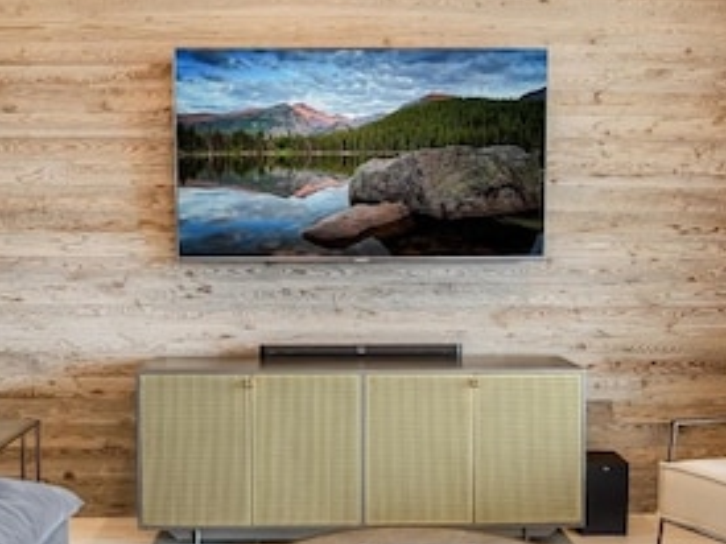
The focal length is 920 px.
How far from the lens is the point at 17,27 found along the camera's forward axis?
152 inches

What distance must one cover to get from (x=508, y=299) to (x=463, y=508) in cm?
92

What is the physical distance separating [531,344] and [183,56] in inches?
76.3

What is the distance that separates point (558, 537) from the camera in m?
3.77

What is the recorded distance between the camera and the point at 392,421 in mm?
3605

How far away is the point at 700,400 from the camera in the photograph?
411cm

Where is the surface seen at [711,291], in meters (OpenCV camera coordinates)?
(1.52, 0.08, 4.08)

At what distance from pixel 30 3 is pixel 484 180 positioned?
2088mm

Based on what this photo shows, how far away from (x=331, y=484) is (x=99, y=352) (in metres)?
1.18

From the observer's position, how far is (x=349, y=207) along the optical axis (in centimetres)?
387

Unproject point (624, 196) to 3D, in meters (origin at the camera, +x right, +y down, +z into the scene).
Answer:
(1.14, -0.33, 4.03)

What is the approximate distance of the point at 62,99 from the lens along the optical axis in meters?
3.88

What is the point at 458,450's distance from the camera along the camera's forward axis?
3.62 m

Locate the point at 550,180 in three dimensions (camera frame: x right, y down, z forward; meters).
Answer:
(0.81, -0.40, 4.00)

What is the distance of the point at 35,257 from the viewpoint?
12.9 ft

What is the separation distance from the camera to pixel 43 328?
3.94 m

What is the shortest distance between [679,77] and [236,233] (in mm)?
2036

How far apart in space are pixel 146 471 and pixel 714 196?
2.66 meters
